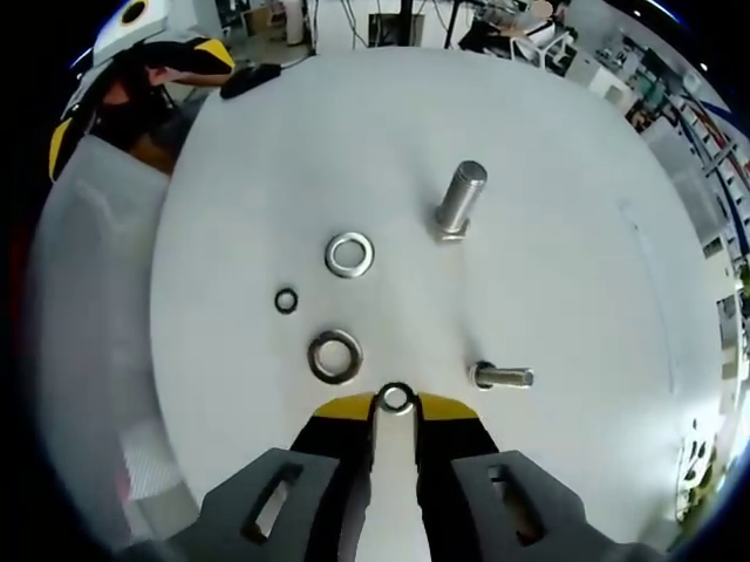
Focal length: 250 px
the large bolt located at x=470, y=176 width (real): 17 millimetres
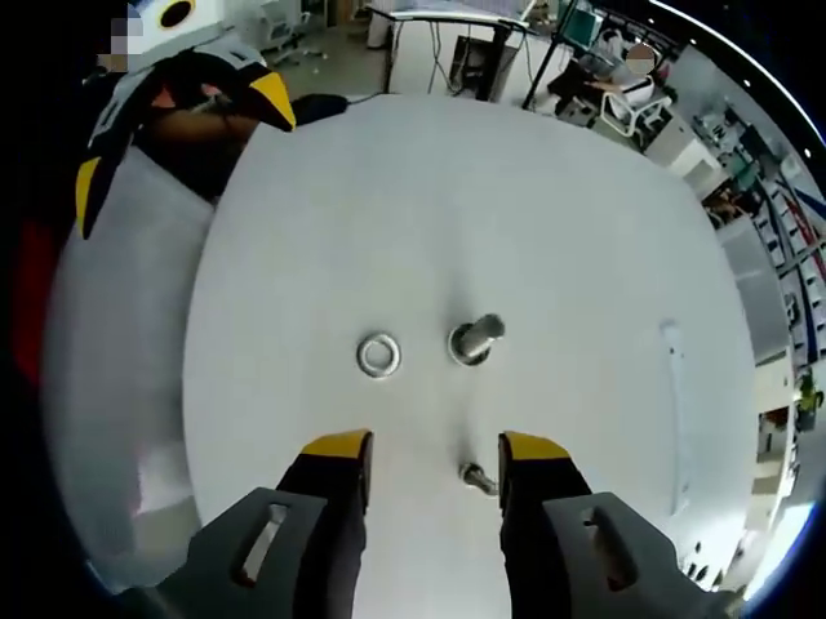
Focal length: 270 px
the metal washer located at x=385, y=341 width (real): 35 millimetres
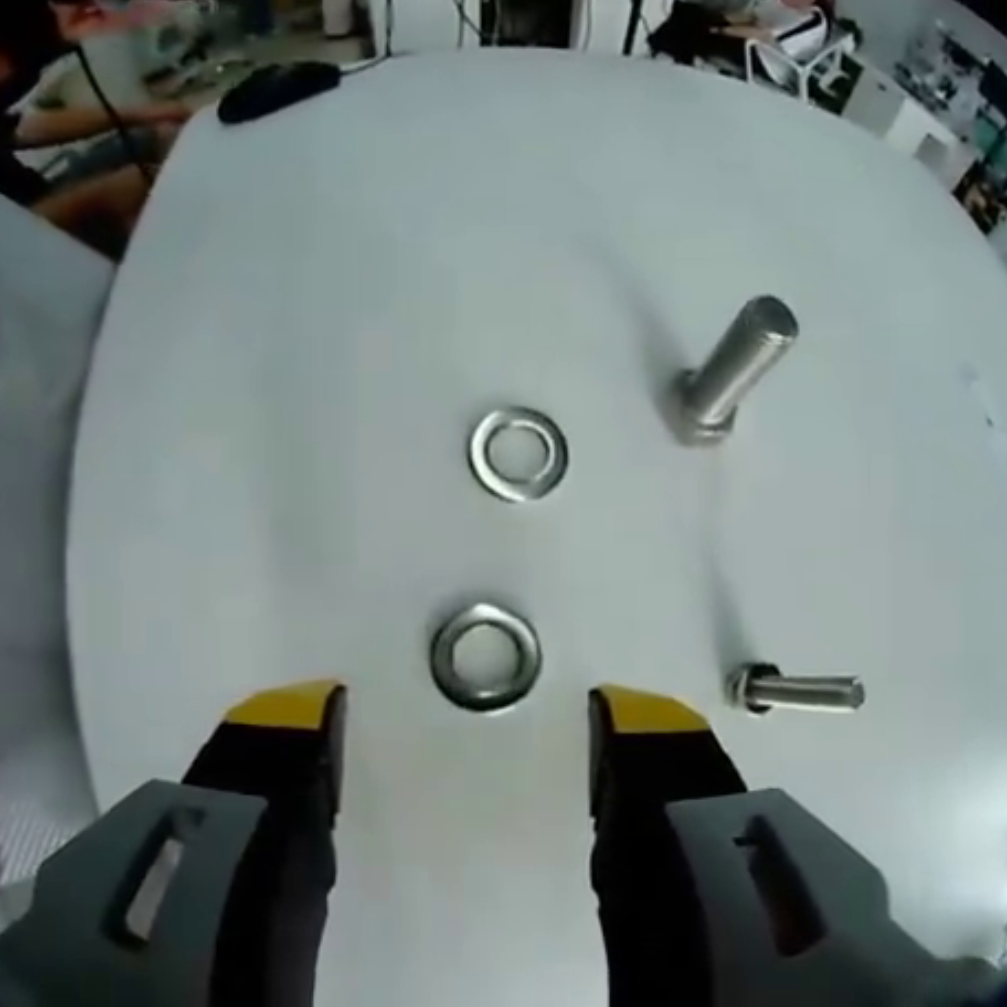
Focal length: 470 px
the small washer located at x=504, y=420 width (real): 36 millimetres
